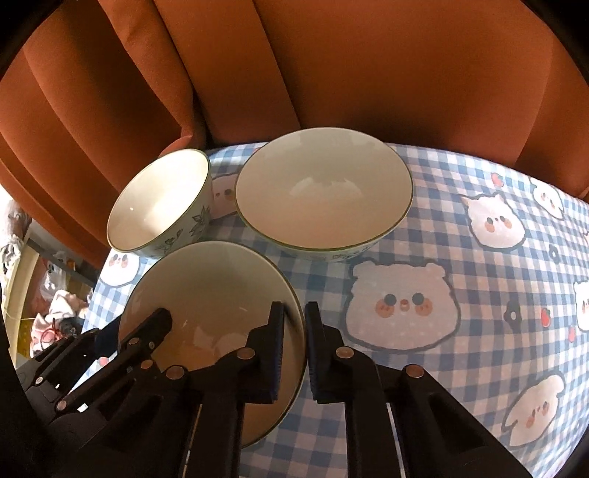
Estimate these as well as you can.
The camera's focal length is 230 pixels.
Work out how far point (235,96) is from the camera's viewpoint. Round it.
8 in.
distance camera point (300,300)
Round it.
7 in.
What distance is point (282,173) from the camera at? Round it.
7 in.
Work out how far point (140,101) is from the camera's viewpoint. Round it.
10 in.
